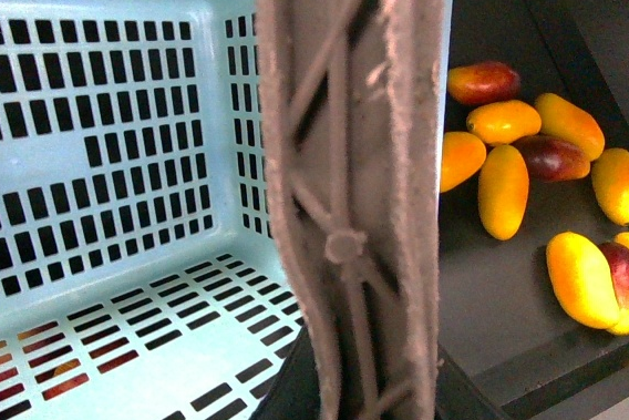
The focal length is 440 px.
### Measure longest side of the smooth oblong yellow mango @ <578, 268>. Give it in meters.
It's 0.120 m long.

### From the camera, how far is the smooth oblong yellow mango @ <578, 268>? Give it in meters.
About 0.531 m from the camera.

